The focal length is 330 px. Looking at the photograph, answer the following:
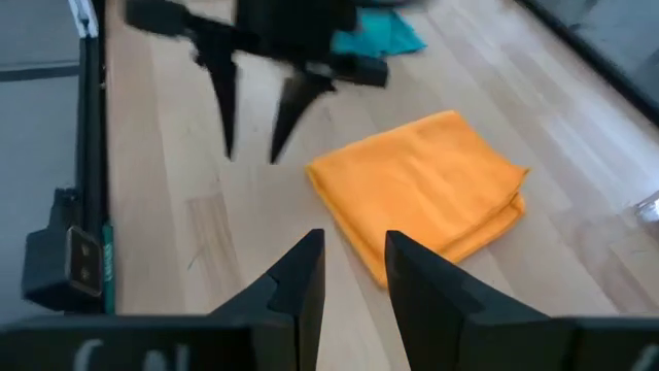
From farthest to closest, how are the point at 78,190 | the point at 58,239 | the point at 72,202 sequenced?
the point at 78,190
the point at 72,202
the point at 58,239

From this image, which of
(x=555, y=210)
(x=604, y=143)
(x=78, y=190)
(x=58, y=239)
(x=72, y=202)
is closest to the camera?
(x=58, y=239)

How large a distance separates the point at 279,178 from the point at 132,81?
217mm

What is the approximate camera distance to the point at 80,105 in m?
0.357

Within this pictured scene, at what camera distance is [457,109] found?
1.480 ft

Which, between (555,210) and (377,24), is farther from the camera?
(377,24)

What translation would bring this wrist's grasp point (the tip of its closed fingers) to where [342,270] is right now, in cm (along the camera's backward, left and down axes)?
(-19.2, 0.0, 5.8)

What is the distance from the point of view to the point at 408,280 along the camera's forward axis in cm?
8.4

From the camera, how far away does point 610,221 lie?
0.384 metres

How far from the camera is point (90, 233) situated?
0.924ft

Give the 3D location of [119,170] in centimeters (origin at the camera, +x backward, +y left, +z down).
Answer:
(-32.3, 20.4, -1.5)

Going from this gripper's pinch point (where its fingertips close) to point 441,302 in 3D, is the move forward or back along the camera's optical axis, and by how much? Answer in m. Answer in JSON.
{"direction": "back", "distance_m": 0.042}

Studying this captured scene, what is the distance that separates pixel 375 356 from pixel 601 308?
233mm

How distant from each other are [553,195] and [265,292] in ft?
1.405

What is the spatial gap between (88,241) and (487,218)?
356mm

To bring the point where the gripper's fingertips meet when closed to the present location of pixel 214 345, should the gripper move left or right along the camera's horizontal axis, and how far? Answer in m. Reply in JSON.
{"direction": "left", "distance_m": 0.023}

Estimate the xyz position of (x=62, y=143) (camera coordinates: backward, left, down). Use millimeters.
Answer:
(-328, 264, -41)

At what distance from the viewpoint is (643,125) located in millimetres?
497

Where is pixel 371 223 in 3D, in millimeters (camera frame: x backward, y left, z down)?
(-327, -40, 36)

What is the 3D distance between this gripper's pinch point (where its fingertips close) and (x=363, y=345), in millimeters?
195

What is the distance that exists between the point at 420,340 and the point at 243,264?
237mm

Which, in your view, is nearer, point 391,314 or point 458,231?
point 391,314

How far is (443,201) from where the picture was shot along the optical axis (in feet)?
1.177

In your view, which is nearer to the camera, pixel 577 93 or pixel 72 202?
pixel 72 202

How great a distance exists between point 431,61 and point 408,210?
0.276 m

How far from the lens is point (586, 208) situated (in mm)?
389

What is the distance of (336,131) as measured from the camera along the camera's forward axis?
0.395 m
